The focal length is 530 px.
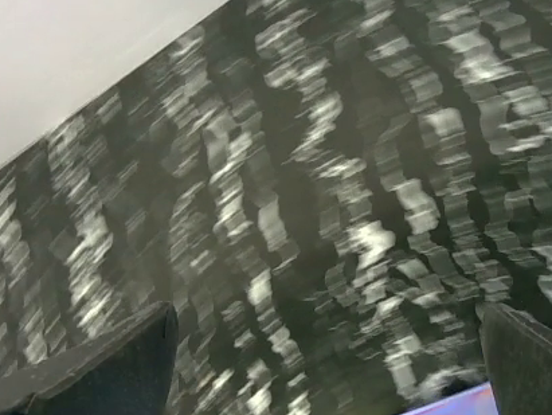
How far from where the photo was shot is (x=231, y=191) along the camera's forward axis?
1.899ft

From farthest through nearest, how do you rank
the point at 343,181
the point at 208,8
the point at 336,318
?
the point at 208,8
the point at 343,181
the point at 336,318

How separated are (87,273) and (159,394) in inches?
21.94

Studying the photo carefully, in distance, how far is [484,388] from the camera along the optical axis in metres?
0.366

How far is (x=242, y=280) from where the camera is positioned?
543 mm

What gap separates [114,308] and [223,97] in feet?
0.891

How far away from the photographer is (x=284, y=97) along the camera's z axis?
0.575m

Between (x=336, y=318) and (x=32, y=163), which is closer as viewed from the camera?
(x=336, y=318)

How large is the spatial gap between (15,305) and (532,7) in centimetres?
68.7

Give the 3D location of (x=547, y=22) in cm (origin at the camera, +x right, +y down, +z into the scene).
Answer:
(24.2, -16.6, 45.4)

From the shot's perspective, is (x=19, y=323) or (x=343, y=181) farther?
(x=19, y=323)

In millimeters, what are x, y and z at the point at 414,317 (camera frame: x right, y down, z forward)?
(121, 96, 447)

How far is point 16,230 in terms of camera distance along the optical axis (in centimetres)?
73.8

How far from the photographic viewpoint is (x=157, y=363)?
13.2cm

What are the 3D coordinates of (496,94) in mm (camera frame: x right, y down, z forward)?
(198, -102, 461)

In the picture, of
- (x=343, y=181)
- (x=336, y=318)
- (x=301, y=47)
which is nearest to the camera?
(x=336, y=318)

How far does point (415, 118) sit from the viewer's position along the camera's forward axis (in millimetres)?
494

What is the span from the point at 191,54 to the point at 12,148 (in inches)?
11.76

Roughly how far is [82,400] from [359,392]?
15.66 inches

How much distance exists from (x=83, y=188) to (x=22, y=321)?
7.29 inches

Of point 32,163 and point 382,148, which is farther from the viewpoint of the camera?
point 32,163

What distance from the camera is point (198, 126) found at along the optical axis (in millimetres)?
625

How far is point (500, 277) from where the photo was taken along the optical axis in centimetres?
41.9
